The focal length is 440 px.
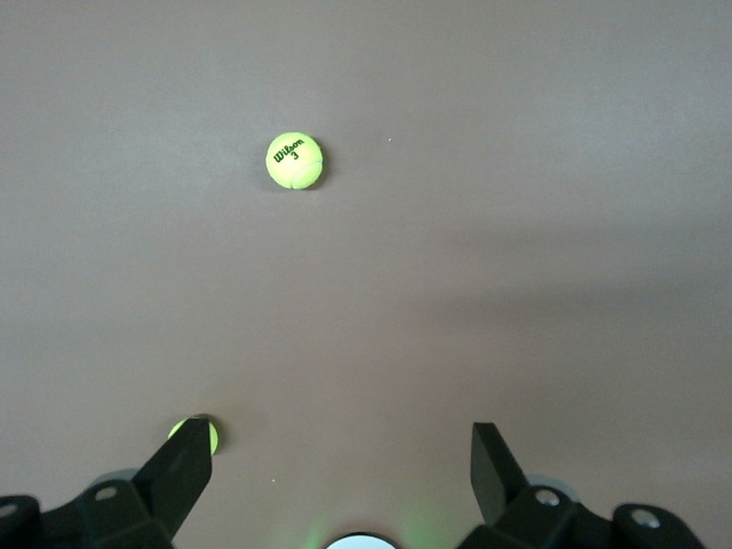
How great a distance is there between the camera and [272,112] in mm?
569

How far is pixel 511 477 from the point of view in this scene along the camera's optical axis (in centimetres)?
11.6

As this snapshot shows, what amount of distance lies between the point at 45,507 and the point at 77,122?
1.938 ft

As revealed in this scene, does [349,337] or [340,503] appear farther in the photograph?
[340,503]

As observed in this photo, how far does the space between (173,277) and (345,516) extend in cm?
44.9

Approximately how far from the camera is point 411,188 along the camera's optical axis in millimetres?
587

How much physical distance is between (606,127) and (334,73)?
35.7 centimetres

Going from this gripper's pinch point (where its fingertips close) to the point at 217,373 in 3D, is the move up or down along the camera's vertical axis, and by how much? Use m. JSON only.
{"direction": "down", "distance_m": 0.075}

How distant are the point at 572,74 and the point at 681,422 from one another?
521 millimetres

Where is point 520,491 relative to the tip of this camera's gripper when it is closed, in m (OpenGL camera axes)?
(0.050, 0.007, 0.050)

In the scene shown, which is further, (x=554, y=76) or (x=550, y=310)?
(x=550, y=310)

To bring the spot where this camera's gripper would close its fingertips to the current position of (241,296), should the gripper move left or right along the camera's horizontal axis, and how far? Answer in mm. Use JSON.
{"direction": "left", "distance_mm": 168}

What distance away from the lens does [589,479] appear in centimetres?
67.0

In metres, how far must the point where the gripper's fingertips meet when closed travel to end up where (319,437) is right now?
0.53

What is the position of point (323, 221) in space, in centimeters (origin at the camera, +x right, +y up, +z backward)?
(-6.2, 7.8, -59.7)

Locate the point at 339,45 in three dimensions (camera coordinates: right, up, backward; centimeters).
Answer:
(-3.8, 29.3, -55.2)

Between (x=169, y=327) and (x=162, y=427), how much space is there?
159mm

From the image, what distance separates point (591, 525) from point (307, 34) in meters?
0.59

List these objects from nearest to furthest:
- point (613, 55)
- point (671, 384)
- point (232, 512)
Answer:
point (613, 55)
point (671, 384)
point (232, 512)

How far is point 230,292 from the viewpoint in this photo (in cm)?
61.8

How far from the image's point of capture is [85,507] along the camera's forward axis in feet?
0.33

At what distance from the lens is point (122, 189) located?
59.1 cm

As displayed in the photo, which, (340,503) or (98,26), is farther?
(340,503)

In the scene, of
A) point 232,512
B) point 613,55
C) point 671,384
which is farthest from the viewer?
point 232,512

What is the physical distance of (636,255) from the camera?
0.60 m

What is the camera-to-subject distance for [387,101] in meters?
0.56

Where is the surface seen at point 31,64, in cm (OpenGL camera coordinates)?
(-43.1, 27.4, -56.1)
